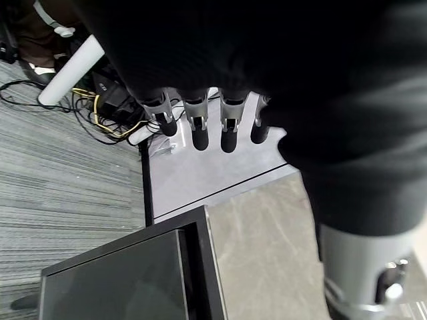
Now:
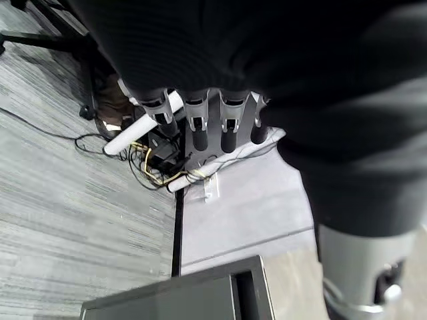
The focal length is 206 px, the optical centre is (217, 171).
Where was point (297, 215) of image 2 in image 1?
[261, 158]
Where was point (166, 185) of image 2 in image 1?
[126, 137]
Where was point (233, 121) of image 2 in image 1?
on the gripper
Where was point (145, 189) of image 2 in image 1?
[101, 144]
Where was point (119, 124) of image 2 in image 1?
[51, 65]
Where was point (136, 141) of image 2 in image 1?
[78, 86]
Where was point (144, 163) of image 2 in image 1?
[94, 113]
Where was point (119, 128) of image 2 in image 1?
[53, 70]
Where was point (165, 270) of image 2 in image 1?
[139, 223]
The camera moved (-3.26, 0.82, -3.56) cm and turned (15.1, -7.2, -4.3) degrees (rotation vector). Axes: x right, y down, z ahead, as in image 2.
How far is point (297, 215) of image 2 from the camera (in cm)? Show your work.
Match in image 1: (261, 158)
Lens distortion: small
Without the rotation = (261, 158) rotated by (-15.1, 7.2, 4.3) degrees = (289, 218)
Disparity in x = 289 - 297 = -8 px, too small to triangulate
Depth by eye: about 72.5 cm
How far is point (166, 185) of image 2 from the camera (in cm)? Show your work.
Match in image 1: (126, 137)
Lens distortion: small
Without the rotation = (126, 137) rotated by (-15.1, 7.2, 4.3) degrees = (157, 187)
Disparity in x = 157 - 166 = -9 px, too small to triangulate
Depth by eye: about 102.8 cm
